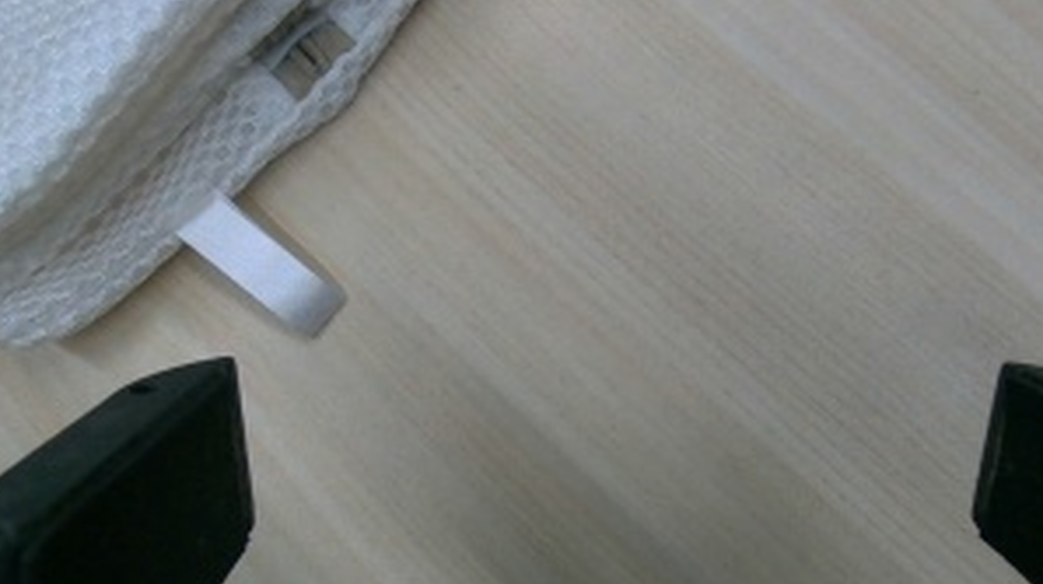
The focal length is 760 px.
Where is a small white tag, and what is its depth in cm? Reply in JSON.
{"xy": [222, 236], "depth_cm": 14.1}
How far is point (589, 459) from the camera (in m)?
0.136
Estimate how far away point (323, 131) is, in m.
0.149
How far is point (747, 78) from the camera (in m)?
0.144
